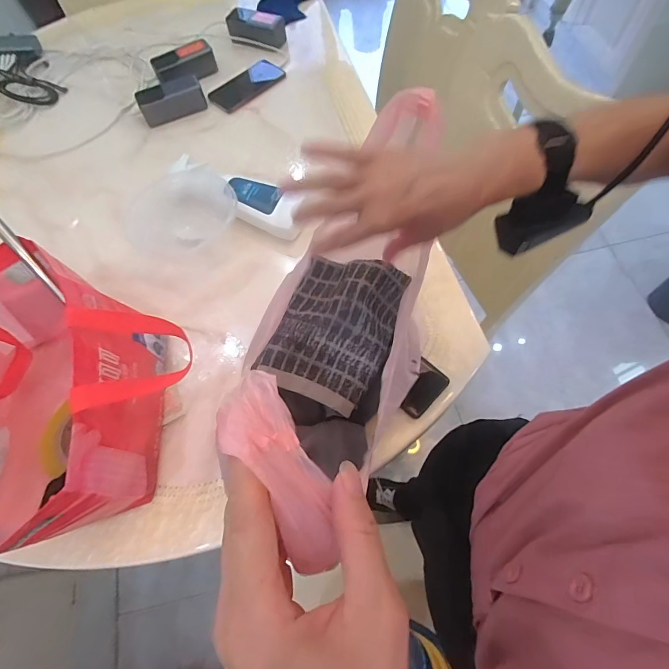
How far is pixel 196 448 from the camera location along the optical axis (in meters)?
0.532

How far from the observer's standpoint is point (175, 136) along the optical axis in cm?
81.9

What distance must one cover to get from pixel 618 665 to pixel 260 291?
1.861ft

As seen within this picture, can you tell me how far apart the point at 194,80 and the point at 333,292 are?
650 mm

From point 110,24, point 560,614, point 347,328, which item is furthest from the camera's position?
point 110,24

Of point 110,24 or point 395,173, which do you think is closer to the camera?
point 395,173

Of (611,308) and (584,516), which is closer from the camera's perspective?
(584,516)

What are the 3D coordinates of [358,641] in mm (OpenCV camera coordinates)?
(9, 109, 142)

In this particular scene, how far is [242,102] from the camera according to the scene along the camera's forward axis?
0.869m

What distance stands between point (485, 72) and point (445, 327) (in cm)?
50.1

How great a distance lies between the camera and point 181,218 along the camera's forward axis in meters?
0.667

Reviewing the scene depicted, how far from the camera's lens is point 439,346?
1.866 ft

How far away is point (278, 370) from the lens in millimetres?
453

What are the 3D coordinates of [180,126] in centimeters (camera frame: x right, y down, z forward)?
(-32.8, -44.5, 83.7)

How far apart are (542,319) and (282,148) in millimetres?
1260

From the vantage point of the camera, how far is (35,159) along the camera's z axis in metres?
0.831

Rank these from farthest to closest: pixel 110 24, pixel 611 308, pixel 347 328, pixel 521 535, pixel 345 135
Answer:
pixel 611 308
pixel 110 24
pixel 345 135
pixel 347 328
pixel 521 535

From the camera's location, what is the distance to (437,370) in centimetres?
55.7

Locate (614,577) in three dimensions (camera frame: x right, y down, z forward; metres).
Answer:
(0.126, 0.109, 0.179)

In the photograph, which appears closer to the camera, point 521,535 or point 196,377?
point 521,535

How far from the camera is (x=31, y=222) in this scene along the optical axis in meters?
0.724

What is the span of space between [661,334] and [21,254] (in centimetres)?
190.4

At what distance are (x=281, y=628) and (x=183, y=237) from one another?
0.639 meters
